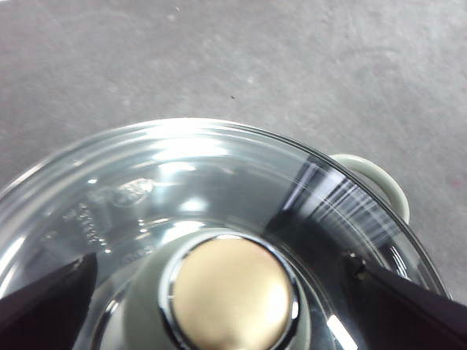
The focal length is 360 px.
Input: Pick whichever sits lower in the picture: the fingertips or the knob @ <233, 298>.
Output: the knob @ <233, 298>
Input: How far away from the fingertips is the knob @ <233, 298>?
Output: 1.8 centimetres
